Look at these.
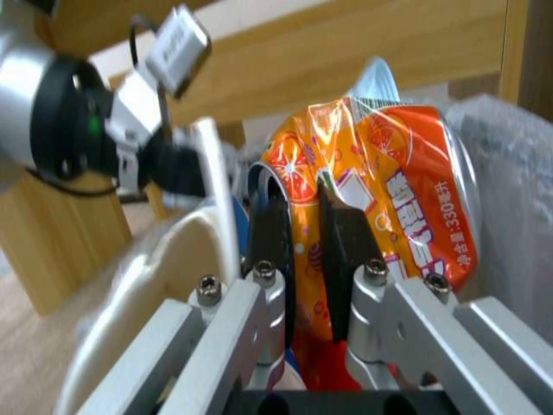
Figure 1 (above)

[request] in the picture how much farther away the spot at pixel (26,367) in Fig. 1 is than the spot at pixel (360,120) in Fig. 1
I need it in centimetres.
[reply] Approx. 63.1cm
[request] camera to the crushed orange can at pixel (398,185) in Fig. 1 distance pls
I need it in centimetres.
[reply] Approx. 13.9cm
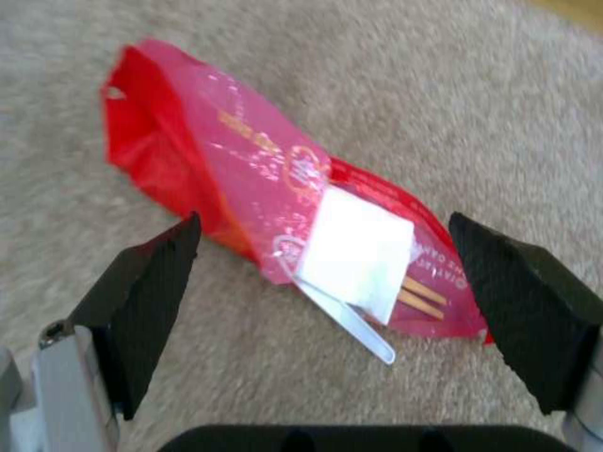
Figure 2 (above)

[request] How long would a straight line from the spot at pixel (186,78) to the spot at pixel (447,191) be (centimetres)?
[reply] Approx. 16.7cm
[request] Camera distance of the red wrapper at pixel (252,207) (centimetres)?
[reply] Approx. 15.5cm
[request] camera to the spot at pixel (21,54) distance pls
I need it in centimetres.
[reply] Approx. 19.7cm
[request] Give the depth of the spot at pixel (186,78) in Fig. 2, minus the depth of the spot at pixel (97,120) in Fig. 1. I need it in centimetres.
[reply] -2.8cm
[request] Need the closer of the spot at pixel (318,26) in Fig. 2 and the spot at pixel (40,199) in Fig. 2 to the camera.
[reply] The spot at pixel (40,199) in Fig. 2
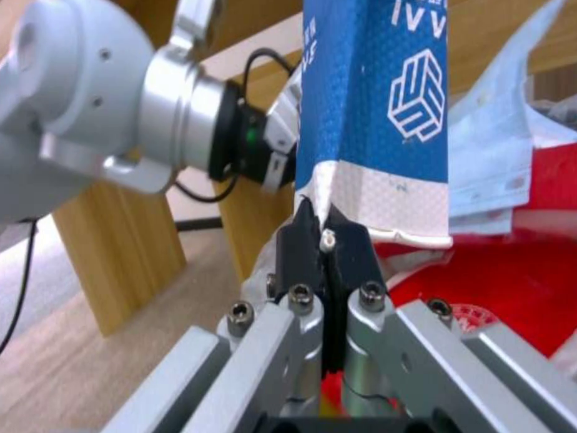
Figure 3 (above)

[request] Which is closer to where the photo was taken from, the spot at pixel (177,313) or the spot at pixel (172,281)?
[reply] The spot at pixel (177,313)
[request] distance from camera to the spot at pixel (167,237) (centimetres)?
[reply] Approx. 122.4cm
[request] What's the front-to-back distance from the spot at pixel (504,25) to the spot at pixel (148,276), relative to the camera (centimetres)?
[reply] Approx. 81.8cm
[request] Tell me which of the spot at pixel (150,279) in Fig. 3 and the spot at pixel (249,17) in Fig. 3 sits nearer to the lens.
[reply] The spot at pixel (249,17) in Fig. 3
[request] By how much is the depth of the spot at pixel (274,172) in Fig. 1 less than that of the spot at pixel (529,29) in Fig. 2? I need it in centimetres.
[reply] 14.6cm
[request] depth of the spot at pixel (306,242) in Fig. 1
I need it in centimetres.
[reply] Approx. 13.1cm
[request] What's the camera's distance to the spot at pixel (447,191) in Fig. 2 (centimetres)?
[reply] Approx. 20.3cm
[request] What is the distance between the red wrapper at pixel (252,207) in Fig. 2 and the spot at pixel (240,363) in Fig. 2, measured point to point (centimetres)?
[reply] Approx. 5.9cm
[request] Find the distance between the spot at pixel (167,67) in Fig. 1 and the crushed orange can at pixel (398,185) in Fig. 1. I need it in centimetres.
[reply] Approx. 15.4cm
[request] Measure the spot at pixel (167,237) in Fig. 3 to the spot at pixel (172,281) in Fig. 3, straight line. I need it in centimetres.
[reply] Approx. 13.8cm
